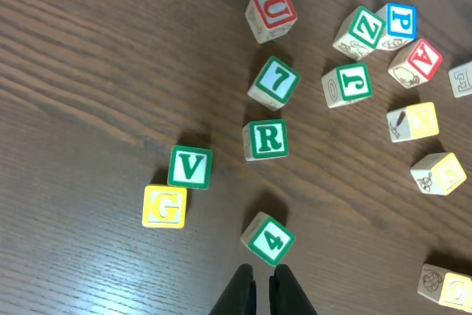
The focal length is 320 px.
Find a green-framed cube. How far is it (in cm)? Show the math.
Location: (191, 159)
Endpoints: (170, 165), (211, 170)
Span in the image = sqrt((211 - 170)^2 + (170 - 165)^2) = 41 px
Real span: about 3.0 cm
Distance = focal length * real span / span in the image = 320 * 3.0 / 41 = 23.4 cm
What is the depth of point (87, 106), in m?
0.255
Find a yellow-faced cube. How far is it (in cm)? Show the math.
Location: (164, 198)
Endpoints: (143, 205), (184, 209)
Span in the image = sqrt((184 - 143)^2 + (209 - 205)^2) = 41 px
Real span: about 3.0 cm
Distance = focal length * real span / span in the image = 320 * 3.0 / 41 = 23.4 cm
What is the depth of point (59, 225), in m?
0.249
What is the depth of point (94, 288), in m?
0.254
